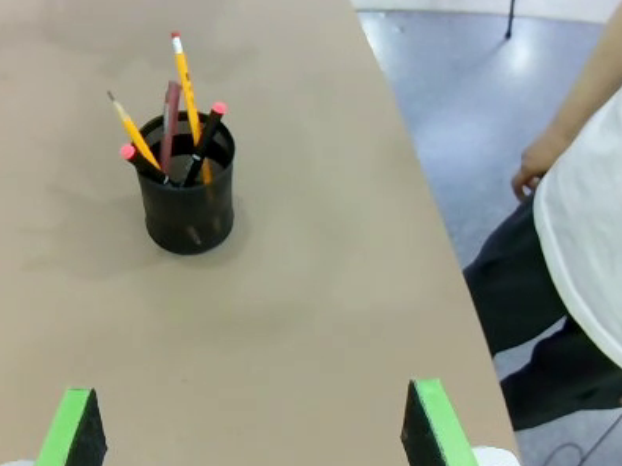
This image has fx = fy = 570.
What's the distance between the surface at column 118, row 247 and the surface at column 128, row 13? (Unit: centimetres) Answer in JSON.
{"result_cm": 35.7}

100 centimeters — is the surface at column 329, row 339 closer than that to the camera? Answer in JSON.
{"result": true}

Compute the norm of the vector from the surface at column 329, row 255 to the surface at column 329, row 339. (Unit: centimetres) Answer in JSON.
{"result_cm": 8.1}

